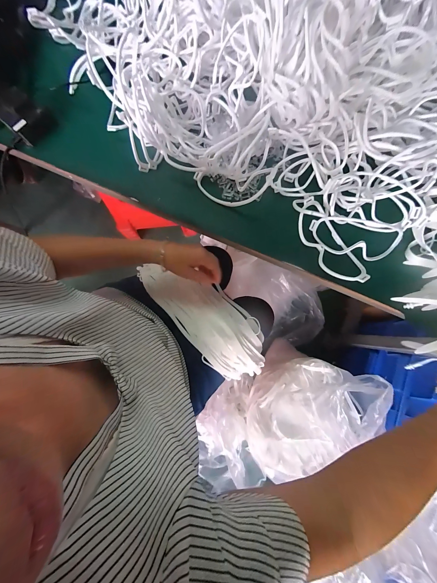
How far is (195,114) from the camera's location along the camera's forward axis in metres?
0.431

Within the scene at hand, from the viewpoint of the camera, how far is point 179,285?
1.607 ft

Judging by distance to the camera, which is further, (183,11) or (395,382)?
(395,382)

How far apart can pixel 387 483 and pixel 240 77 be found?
23.24 inches

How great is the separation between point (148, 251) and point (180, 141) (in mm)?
207

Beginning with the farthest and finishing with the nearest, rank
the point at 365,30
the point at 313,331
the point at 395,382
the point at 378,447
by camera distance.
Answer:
the point at 313,331, the point at 395,382, the point at 365,30, the point at 378,447

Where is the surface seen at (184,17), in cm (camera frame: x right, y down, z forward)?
(-5.6, -45.4, 36.2)

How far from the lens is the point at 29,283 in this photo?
24.1 centimetres

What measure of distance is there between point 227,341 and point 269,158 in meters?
0.379

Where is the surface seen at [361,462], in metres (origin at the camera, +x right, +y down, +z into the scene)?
(0.179, 0.213, 0.273)

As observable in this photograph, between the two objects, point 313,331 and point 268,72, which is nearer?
point 268,72

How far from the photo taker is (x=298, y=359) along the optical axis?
79.2cm

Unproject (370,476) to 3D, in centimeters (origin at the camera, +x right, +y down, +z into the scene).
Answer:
(17.7, 21.5, 25.4)

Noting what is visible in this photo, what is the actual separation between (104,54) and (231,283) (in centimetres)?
79.8

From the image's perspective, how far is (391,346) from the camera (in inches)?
27.40

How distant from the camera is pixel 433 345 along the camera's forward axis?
1.247ft

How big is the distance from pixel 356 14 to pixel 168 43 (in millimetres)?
293

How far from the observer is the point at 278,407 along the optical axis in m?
0.651

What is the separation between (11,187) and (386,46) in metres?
1.672

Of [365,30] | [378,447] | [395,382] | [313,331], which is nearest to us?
[378,447]

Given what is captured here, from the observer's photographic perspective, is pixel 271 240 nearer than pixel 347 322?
Yes

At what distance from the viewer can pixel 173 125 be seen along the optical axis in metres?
0.397

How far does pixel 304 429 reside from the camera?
2.232 feet
